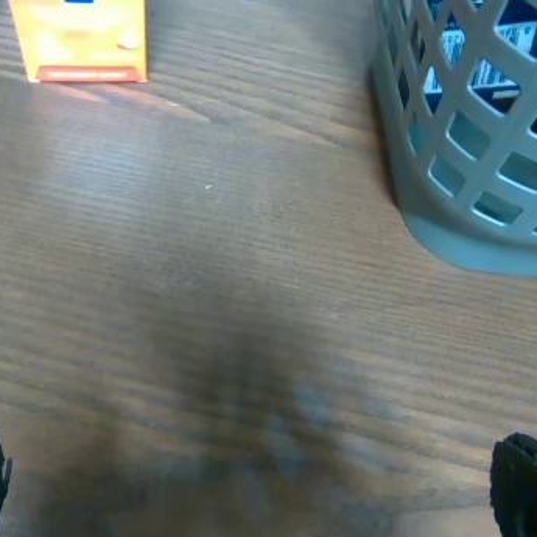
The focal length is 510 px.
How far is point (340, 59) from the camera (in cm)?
34.5
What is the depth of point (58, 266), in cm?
22.4
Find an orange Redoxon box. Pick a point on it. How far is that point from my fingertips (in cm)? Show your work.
Where the fingertips would meet: pixel (242, 460), depth: about 9.5 cm
Orange Redoxon box: pixel (81, 36), depth: about 27.0 cm
Ahead = object depth - fingertip depth = 27.0 - 9.5 = 17.5 cm
Right of the fingertips: about -8.8 cm
Down from the fingertips: about -16.5 cm
Distance = sqrt(ahead^2 + right^2 + down^2) = sqrt(17.5^2 + (-8.8)^2 + (-16.5)^2) = 25.6 cm
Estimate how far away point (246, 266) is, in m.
0.239
